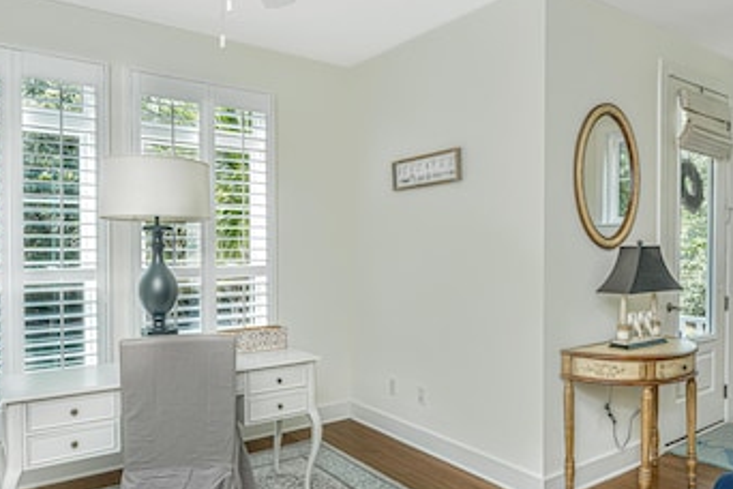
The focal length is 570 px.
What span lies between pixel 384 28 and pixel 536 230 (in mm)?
1632

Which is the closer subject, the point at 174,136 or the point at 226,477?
the point at 226,477

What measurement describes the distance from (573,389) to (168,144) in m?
2.71

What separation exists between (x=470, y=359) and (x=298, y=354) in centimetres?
101

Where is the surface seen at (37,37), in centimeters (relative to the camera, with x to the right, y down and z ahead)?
(-176, -111, 316)

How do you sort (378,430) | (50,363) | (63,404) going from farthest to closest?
(378,430) > (50,363) > (63,404)

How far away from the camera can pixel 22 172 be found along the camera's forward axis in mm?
3057

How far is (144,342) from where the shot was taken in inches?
88.5

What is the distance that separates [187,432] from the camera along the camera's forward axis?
2.30 metres

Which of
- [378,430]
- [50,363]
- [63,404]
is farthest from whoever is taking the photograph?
[378,430]

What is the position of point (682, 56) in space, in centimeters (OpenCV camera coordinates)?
(206, -121, 369)

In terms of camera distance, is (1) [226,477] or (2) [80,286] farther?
(2) [80,286]

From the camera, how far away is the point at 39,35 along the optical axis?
125 inches

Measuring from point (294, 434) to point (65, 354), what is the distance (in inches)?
60.1

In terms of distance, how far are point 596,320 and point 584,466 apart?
80cm

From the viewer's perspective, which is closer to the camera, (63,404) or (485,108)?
(63,404)

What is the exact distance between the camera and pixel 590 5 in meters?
3.12

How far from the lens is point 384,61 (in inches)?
159

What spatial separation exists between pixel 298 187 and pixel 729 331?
10.8 feet

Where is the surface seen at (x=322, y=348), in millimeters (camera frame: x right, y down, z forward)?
(-316, 768, 4181)

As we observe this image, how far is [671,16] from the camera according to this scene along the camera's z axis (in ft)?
11.0

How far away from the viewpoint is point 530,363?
9.72ft

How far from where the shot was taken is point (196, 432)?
7.60 ft
